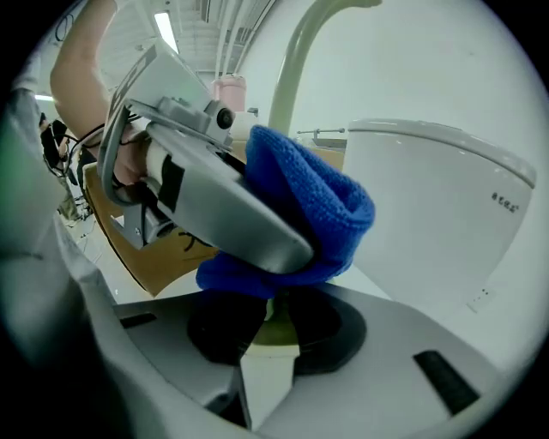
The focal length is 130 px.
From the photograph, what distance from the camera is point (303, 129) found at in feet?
2.192

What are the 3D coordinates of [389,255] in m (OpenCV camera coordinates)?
(0.233, 0.085, 0.207)

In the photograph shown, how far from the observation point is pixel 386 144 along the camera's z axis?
0.176 metres

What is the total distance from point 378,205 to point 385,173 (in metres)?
0.064

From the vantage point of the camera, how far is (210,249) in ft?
1.149

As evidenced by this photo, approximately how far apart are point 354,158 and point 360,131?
2.33 inches

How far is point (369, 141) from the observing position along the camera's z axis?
8.08 inches

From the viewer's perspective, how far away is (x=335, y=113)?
0.450m

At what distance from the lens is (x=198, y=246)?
33.1 centimetres

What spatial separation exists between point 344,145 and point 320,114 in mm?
240

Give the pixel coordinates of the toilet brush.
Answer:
[295,59]

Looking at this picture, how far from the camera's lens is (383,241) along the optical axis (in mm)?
219

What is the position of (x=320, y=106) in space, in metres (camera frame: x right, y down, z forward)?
(0.220, -0.536, 0.513)

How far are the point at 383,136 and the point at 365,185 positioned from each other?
0.341 feet

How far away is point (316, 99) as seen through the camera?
520mm
